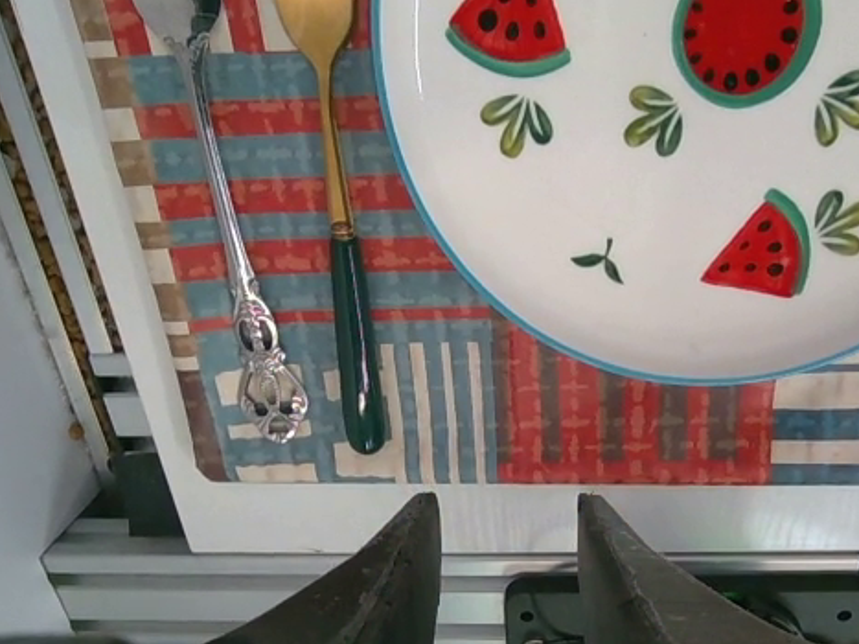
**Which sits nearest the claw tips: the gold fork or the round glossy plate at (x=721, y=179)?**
the round glossy plate

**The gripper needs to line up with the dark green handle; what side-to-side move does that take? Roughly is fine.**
left 5cm

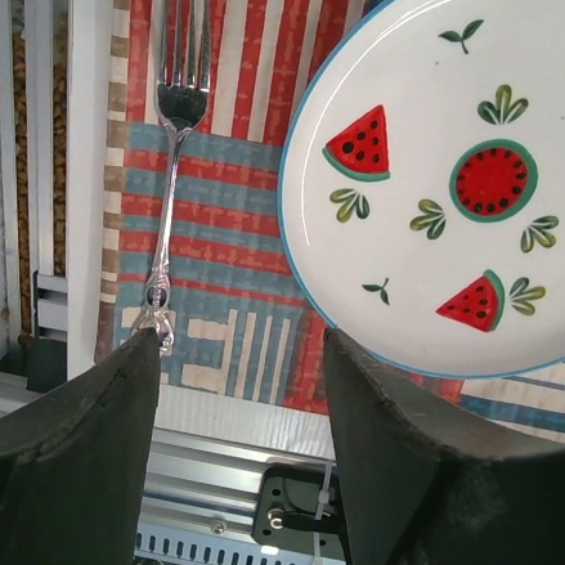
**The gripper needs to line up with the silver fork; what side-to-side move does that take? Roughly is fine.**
left 3cm

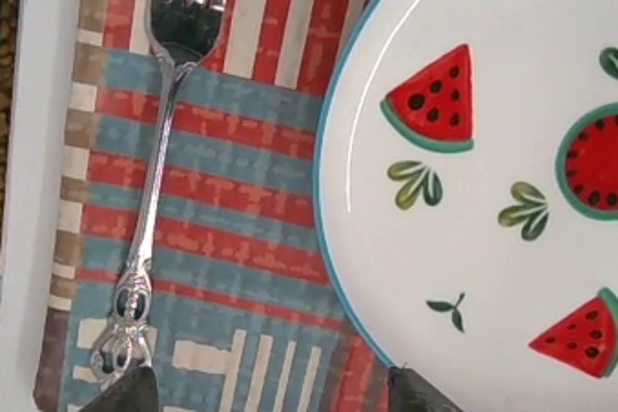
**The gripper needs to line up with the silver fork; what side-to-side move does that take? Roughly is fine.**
left 3cm

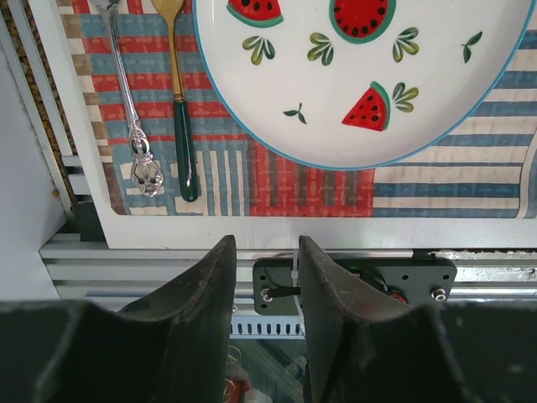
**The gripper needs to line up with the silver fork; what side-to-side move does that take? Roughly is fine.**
left 10cm

